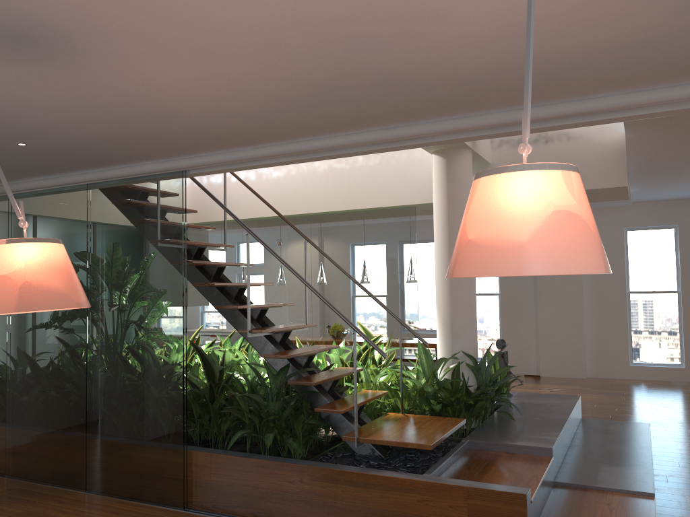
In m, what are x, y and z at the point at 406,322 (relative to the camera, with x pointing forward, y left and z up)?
(5.94, -0.61, -0.63)

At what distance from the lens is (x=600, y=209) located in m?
9.44

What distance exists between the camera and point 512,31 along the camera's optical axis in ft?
6.94

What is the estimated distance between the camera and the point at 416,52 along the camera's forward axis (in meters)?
2.28

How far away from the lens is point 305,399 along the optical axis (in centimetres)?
416

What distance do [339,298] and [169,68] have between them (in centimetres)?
411

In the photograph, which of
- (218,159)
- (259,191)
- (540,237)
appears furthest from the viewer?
(259,191)

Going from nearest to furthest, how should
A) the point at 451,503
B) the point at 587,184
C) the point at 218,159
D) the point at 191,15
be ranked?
the point at 191,15, the point at 451,503, the point at 218,159, the point at 587,184

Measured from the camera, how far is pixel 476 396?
441cm

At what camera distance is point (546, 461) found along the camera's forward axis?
3.88 meters

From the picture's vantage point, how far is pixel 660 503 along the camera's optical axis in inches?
155

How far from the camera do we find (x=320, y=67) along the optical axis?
2418mm

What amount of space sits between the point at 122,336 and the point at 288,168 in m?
2.84

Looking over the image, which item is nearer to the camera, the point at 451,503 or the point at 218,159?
the point at 451,503

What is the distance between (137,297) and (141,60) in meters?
2.28

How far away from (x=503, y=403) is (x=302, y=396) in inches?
88.6

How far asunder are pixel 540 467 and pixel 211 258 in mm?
4526

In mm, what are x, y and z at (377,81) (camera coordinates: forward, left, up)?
(2594, -139, 768)

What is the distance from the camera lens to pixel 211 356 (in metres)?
5.01

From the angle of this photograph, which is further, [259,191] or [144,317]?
[259,191]

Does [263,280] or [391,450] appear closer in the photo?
[391,450]

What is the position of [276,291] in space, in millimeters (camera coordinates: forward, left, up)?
(6630, 759, -370)

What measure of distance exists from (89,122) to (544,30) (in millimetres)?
2278
